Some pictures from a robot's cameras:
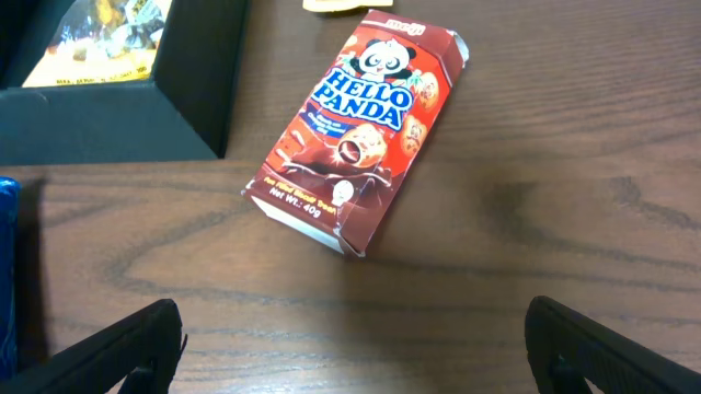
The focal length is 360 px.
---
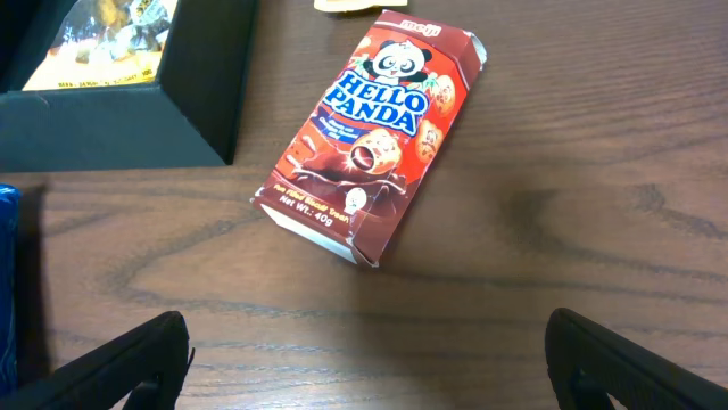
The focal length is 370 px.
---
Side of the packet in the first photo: left.
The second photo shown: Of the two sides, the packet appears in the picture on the left.
